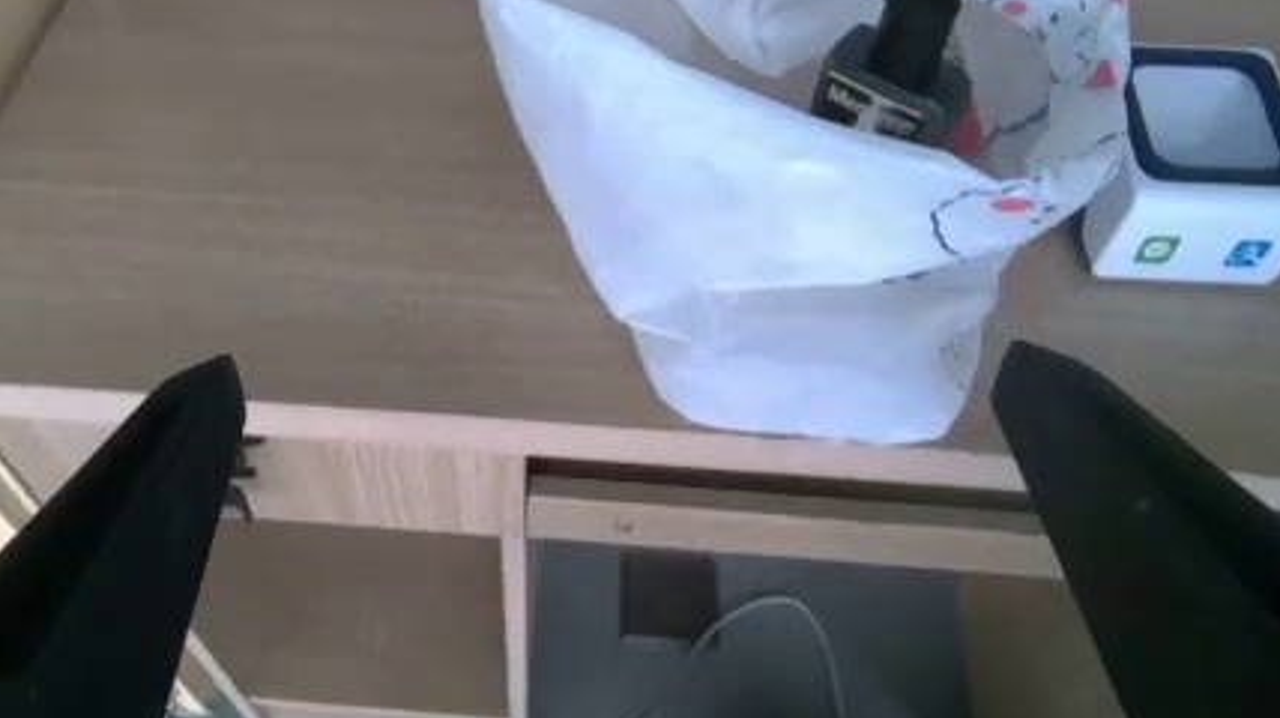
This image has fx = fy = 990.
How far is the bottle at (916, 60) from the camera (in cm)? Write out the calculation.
Physical size ≈ 5.9 cm
Opposite edges: (843, 36), (968, 78)
Apparent size = √((968 - 843)² + (78 - 36)²) = 132 px
Distance from the camera = focal length · physical size / apparent size = 990 · 5.9 / 132 = 44.2 cm
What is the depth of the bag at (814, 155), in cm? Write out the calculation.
Physical size ≈ 22.7 cm
Opposite edges: (533, 155), (1120, 155)
Apparent size = 1120 - 533 = 587 px
Distance from the camera = focal length · physical size / apparent size = 990 · 22.7 / 587 = 38.3 cm
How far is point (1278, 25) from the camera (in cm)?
64.7
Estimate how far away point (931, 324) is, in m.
0.431
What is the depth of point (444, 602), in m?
1.048
